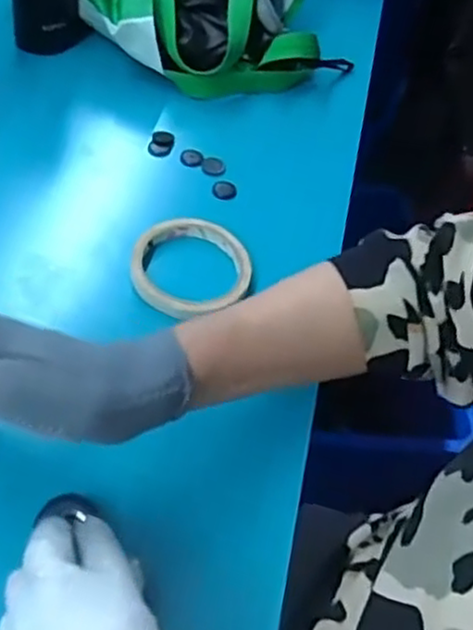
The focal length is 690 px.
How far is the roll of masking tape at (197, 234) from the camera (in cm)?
52.7
